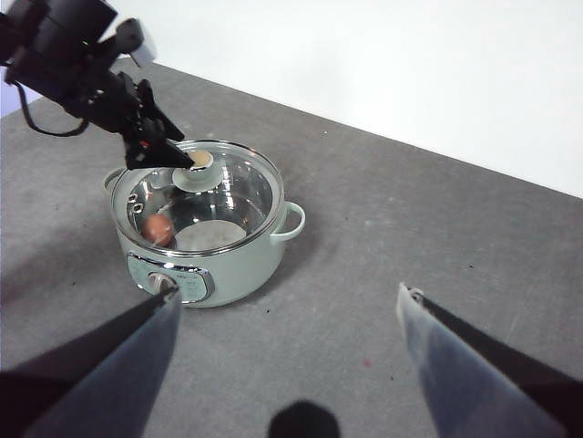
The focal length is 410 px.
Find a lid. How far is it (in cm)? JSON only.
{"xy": [207, 209], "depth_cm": 67.7}
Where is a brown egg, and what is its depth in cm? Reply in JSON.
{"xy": [157, 228], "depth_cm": 59.8}
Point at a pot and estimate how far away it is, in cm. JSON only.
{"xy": [201, 228], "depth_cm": 67.6}
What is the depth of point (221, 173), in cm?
56.3
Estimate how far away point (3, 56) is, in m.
0.389
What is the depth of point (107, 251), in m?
0.660
